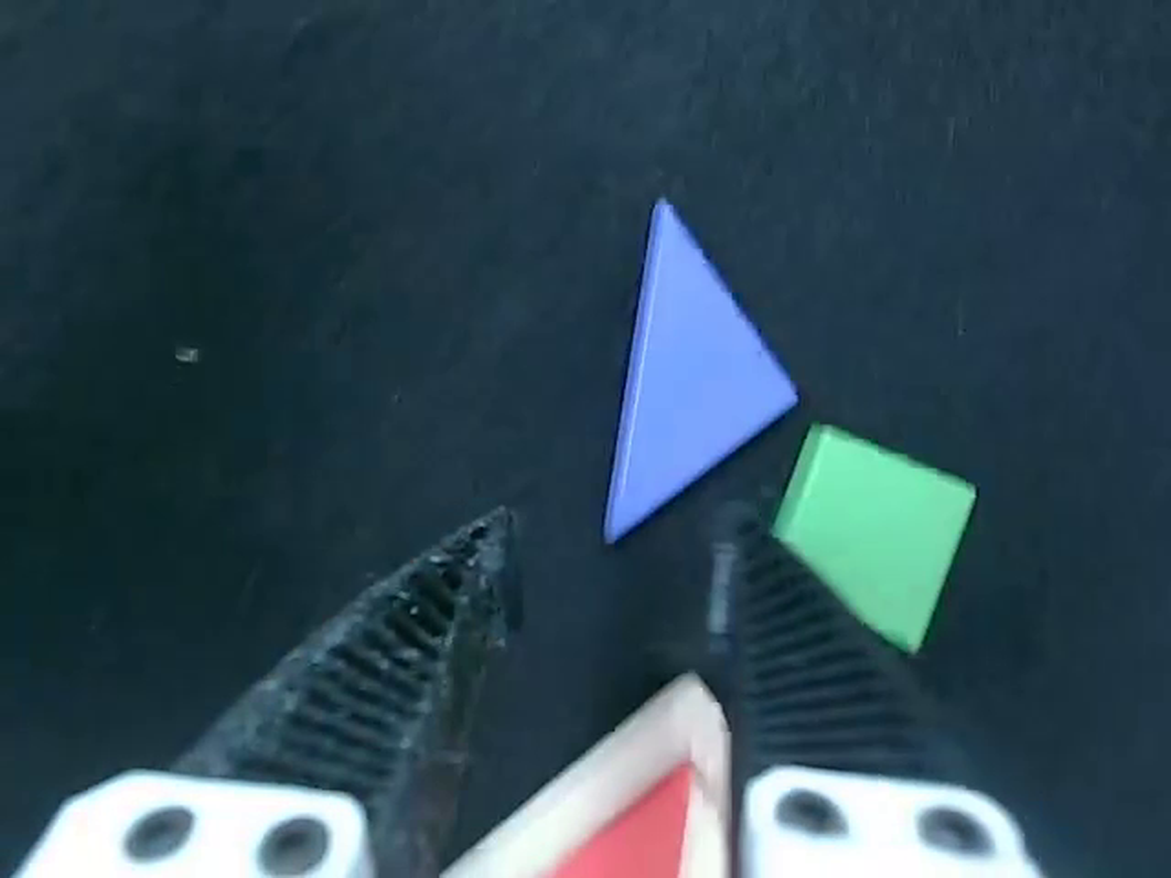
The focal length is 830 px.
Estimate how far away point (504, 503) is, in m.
0.174
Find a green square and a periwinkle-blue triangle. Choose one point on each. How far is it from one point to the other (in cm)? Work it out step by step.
Green square: pixel (879, 531), depth ≈ 17.7 cm
Periwinkle-blue triangle: pixel (696, 385), depth ≈ 17.7 cm
Gap in the image plane ≈ 5.0 cm
Depth gap = 17.7 - 17.7 = 0.0 cm
Total distance = sqrt(gap in the image plane^2 + depth gap^2) = sqrt(5.0^2 + 0.0^2) = 5.0 cm
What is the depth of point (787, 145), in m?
0.181
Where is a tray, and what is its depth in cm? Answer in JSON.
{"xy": [641, 750], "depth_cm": 17.5}
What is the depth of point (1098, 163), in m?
0.190
